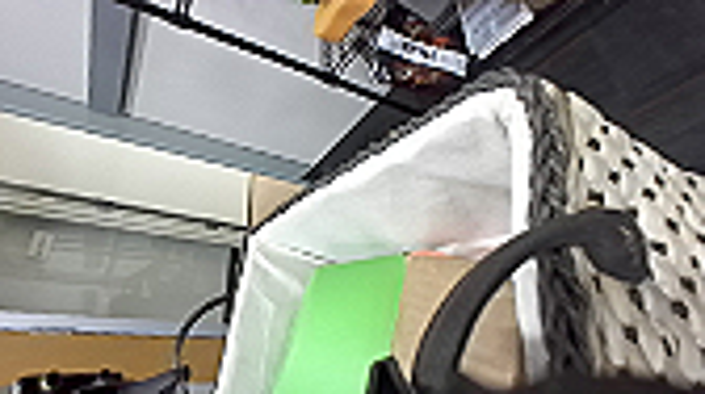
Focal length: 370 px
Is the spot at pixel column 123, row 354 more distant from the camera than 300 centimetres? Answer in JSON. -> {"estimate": false}
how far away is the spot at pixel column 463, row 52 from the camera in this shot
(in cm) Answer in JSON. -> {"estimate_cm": 109.4}
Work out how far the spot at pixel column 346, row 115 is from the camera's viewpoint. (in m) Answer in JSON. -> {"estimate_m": 1.785}
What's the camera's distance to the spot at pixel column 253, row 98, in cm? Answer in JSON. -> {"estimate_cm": 164.8}
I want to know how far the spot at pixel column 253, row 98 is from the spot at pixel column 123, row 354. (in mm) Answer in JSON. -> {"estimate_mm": 1122}
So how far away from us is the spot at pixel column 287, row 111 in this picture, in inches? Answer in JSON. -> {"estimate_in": 68.3}
